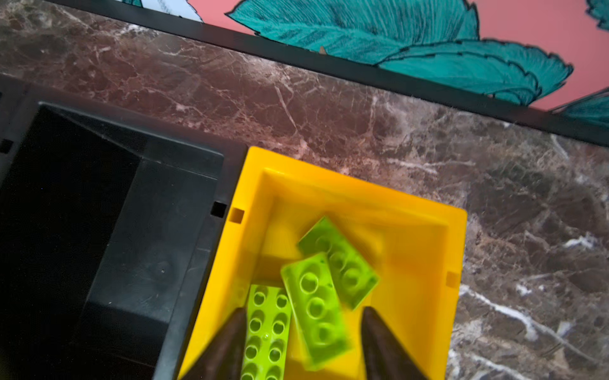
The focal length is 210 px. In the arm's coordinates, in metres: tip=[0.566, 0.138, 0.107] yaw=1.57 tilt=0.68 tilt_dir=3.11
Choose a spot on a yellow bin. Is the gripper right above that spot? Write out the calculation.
Yellow bin: pixel (425, 211)
Going straight down, the gripper lands at: (298, 297)
Error right in the image ≈ 0.065 m
Error up in the image ≈ 0.046 m
Image right, in the arm's axes = (cos(yaw), sin(yaw)) = (cos(1.57), sin(1.57)) = (0.001, 1.000)
Image up, in the arm's axes = (-sin(yaw), cos(yaw)) = (-1.000, 0.001)
Move = error right × image right + error up × image up = 0.065 × (0.001, 1.000) + 0.046 × (-1.000, 0.001) = (-0.046, 0.065) m
Goal = tip + move = (0.566, 0.138) + (-0.046, 0.065) = (0.520, 0.203) m
Distance to move = √((-0.046)² + 0.065²) = 0.080 m
Lined up (within 0.02 m)? 0.080 ≥ 0.02, so no
